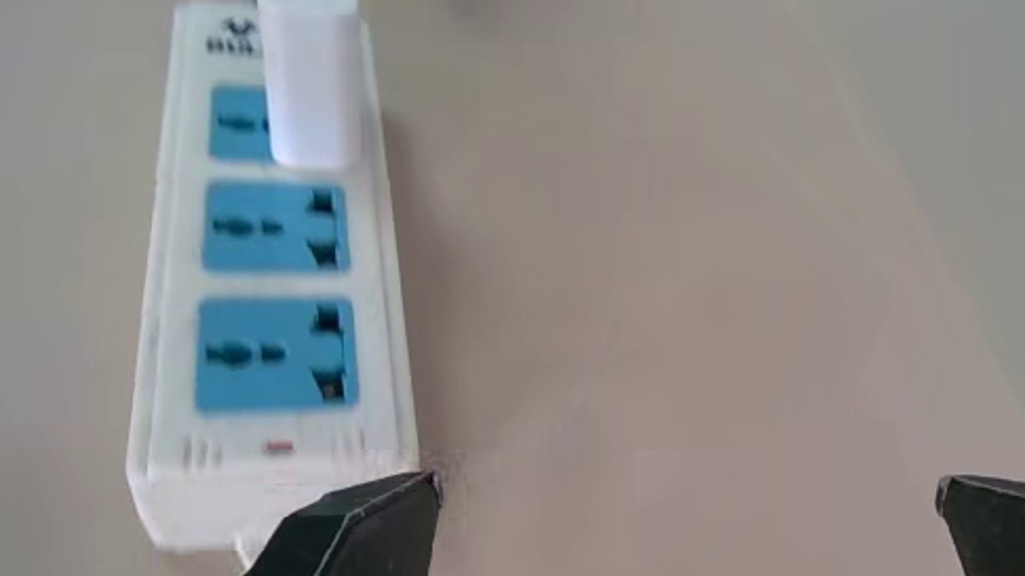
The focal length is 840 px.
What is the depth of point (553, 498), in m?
0.226
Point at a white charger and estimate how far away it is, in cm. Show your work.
Position in the image: (306, 49)
Opposite edges: (262, 52), (360, 43)
Apparent size = √((360 − 262)² + (52 − 43)²) = 98 px
True size ≈ 2.4 cm
Depth = focal length × true size ÷ apparent size = 840 × 2.4 ÷ 98 = 20.6 cm
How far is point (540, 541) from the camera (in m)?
0.217
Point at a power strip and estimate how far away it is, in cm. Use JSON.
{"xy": [277, 290], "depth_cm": 20.6}
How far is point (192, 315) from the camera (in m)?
0.194
